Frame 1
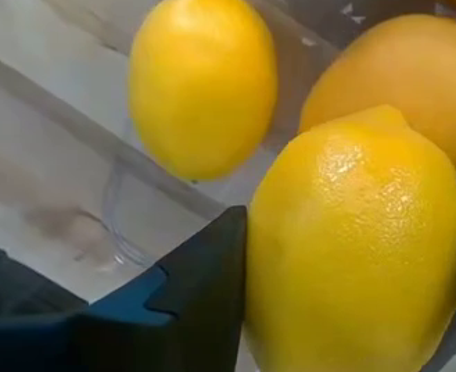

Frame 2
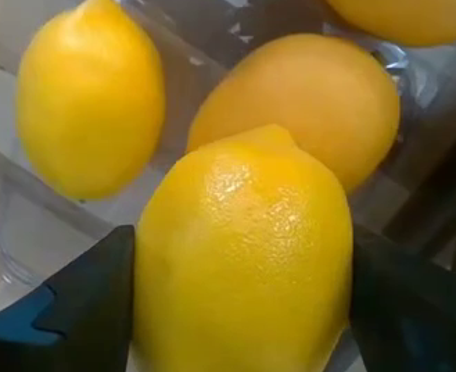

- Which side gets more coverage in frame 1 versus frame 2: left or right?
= left
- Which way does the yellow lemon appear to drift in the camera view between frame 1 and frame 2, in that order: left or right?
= left
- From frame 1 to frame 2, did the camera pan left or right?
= right
